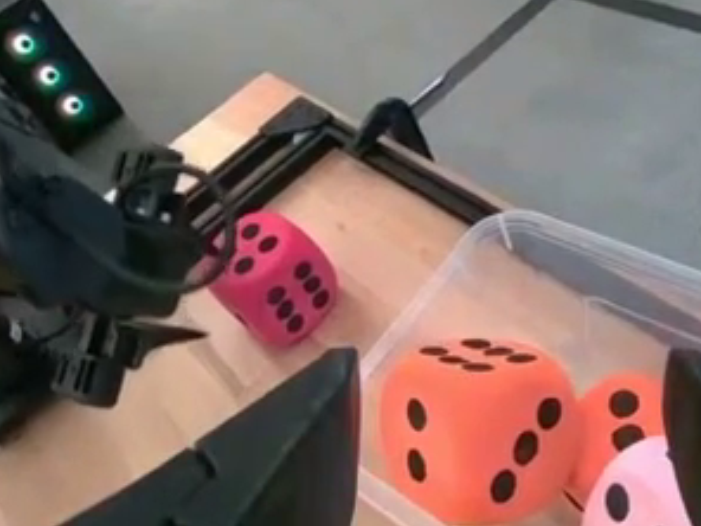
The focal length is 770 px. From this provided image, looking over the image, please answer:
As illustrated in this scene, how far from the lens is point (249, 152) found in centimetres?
81.5

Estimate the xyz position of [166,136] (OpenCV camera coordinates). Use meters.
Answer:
(-0.572, -0.403, 2.525)

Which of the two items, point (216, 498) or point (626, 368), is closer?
point (216, 498)

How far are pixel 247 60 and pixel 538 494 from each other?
97.08 inches

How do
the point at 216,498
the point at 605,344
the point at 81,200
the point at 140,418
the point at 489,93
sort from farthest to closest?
the point at 489,93, the point at 140,418, the point at 605,344, the point at 81,200, the point at 216,498

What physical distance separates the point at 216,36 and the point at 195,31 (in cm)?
12.9

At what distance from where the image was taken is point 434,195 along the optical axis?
0.691 meters

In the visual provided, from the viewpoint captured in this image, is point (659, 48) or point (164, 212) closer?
point (164, 212)

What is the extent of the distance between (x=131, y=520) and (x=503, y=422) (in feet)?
1.067

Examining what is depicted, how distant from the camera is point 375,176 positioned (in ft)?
2.447

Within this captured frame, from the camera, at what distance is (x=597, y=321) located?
553 millimetres

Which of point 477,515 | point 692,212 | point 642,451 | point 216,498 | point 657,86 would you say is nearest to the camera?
point 216,498

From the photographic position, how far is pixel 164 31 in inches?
118.36

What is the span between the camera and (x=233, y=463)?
73 millimetres

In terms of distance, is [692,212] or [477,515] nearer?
[477,515]

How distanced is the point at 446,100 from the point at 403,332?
1.817m

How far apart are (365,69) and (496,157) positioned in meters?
0.644

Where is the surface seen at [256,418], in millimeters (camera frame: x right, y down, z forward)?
(-10, 17, 84)

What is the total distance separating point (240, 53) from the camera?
2714mm

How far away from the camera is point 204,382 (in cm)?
66.5

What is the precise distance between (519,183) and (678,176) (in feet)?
1.229

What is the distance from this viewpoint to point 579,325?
55.8cm

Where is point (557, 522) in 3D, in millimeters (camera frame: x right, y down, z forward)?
(131, 163, 472)
